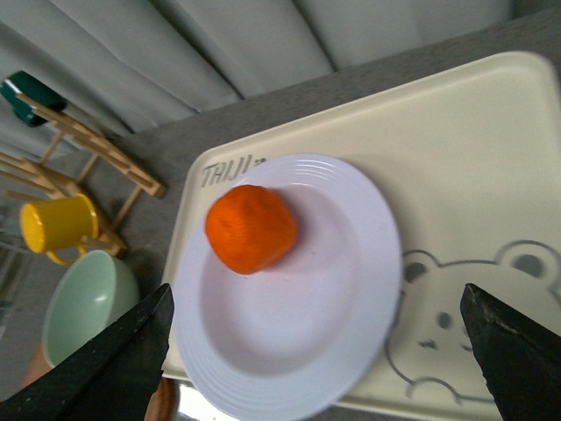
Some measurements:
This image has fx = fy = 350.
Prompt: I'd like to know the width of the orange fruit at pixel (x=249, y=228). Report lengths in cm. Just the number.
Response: 7.4

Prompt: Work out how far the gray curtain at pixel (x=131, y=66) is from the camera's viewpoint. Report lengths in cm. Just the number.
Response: 42.5

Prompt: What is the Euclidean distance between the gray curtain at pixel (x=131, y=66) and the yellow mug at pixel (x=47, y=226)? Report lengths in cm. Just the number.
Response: 22.9

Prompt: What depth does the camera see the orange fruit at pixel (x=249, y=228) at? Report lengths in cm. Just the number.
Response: 27.7

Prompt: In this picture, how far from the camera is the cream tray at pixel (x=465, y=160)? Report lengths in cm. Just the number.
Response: 26.9

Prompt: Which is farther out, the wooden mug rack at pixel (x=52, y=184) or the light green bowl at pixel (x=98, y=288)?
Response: wooden mug rack

